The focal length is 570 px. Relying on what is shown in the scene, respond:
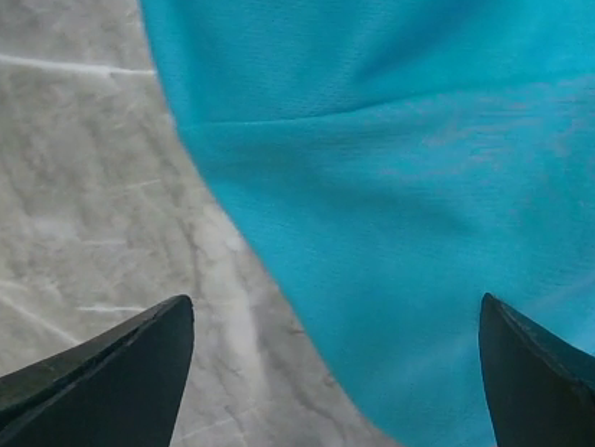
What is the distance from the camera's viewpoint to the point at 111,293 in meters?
0.19

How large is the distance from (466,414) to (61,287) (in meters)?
0.14

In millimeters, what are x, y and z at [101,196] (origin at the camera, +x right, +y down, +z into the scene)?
(-61, -8, 186)

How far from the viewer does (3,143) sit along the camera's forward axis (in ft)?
0.61

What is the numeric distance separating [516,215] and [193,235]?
0.10 meters

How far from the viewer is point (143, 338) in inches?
4.70

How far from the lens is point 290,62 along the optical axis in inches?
5.41

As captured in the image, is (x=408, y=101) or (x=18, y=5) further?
(x=18, y=5)

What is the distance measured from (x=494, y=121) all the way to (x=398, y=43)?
3.1 cm

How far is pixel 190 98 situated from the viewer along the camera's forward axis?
6.18 inches

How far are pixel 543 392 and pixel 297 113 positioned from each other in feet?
0.28

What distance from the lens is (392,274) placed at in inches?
6.43

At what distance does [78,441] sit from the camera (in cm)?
9.2

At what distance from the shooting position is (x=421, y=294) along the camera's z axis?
16.3 cm

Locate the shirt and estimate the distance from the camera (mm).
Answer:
[486,186], 145 mm

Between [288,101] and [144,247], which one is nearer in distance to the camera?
[288,101]

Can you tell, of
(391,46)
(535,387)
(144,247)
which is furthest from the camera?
(144,247)

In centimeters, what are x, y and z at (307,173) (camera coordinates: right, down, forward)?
(0.3, -1.3, 15.3)
